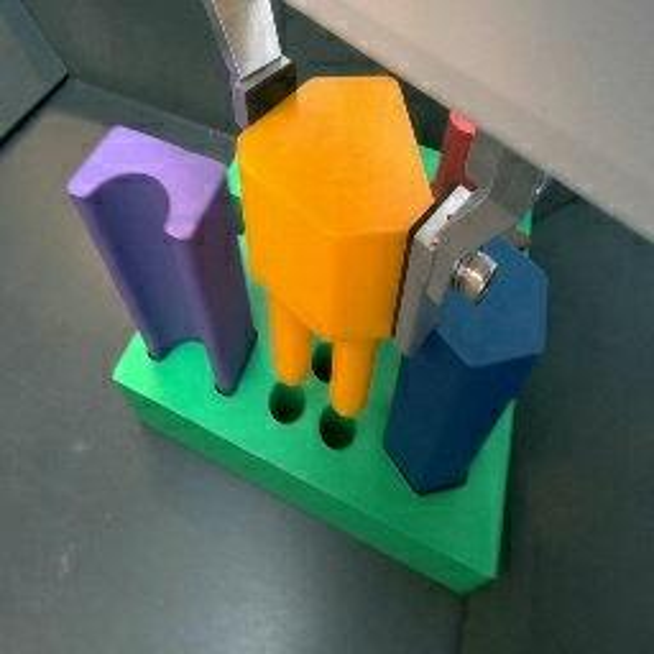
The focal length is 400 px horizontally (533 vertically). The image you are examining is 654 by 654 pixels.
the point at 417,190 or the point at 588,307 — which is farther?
the point at 588,307

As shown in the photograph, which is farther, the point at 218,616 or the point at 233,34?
the point at 218,616

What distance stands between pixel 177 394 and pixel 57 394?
0.396 feet

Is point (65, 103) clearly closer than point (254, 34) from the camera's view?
No

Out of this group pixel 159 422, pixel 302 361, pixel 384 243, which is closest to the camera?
pixel 384 243

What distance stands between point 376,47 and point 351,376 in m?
0.115

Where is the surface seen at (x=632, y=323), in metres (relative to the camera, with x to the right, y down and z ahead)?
(0.188, -0.002, 0.238)

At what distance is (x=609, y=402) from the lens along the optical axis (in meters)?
0.226

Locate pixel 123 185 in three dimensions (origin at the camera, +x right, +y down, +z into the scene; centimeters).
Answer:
(-8.4, -4.6, 17.1)

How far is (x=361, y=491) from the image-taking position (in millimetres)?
214

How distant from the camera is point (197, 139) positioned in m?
0.407

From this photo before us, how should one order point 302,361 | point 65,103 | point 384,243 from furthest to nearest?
point 65,103
point 302,361
point 384,243

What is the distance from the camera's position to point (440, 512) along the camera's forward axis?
0.210m

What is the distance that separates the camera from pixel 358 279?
12.5cm

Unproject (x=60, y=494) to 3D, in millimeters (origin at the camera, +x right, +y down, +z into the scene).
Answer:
(-171, 83, 260)

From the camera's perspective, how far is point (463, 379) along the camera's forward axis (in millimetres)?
138

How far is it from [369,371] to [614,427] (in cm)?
14.9

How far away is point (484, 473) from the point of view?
0.717 ft

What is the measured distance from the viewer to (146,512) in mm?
256

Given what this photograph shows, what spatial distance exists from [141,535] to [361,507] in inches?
5.62

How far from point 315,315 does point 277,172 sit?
38 mm

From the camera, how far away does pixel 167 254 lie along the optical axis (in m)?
0.200

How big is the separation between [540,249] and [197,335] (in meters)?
0.269
